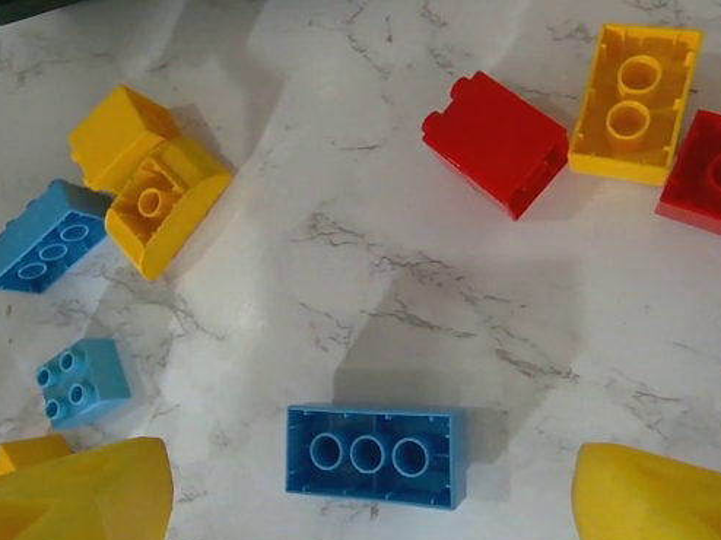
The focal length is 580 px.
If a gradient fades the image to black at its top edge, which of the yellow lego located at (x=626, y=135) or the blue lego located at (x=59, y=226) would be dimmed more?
the yellow lego
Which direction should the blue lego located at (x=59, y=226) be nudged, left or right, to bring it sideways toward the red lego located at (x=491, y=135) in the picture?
right
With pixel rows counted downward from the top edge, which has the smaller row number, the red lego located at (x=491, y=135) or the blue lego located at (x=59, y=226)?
the red lego
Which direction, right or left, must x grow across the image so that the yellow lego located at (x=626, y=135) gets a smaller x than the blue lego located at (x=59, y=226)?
left
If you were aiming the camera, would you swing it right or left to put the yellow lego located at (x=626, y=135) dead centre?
right
